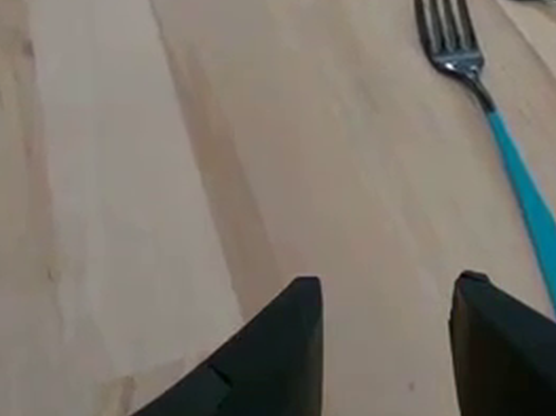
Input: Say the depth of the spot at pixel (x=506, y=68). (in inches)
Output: Somewhere near 10.1 inches.
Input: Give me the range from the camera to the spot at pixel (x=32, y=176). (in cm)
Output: 22.3 centimeters from the camera.
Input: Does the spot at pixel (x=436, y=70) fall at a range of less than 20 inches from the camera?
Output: Yes
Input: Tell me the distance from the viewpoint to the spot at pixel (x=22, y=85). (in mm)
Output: Depth: 247 millimeters.
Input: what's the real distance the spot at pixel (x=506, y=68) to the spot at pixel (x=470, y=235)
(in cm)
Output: Best guess: 8.2 centimeters.
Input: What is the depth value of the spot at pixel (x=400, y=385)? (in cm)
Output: I'd estimate 18.2 centimeters.
